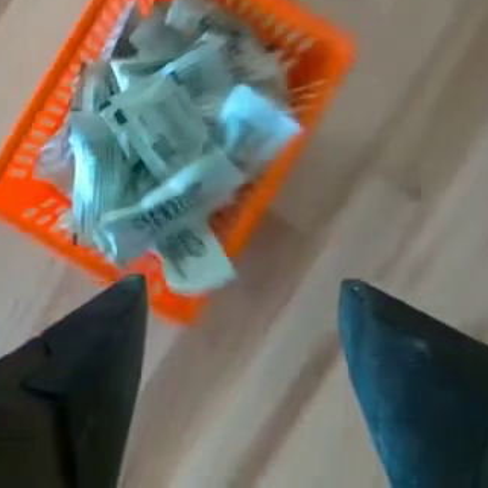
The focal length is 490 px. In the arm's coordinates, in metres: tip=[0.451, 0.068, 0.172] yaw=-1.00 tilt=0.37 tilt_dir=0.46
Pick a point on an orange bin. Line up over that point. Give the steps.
Orange bin: at (28, 192)
Where the gripper would land: (218, 267)
Gap right in the picture ≈ -0.087 m
Gap up in the picture ≈ 0.035 m
Picture right, in the arm's axes = (cos(yaw), sin(yaw)) = (cos(-1.00), sin(-1.00)) = (0.540, -0.841)
Picture up, in the arm's axes = (-sin(yaw), cos(yaw)) = (0.841, 0.540)
Move = gap right * picture right + gap up * picture up = -0.087 * (0.540, -0.841) + 0.035 * (0.841, 0.540) = (-0.018, 0.092) m
New position = tip + move = (0.451, 0.068) + (-0.018, 0.092) = (0.433, 0.160) m
Distance to move = sqrt((-0.018)^2 + 0.092^2) = 0.094 m
Lined up before the move (within 0.02 m)? 0.094 >= 0.02, so no
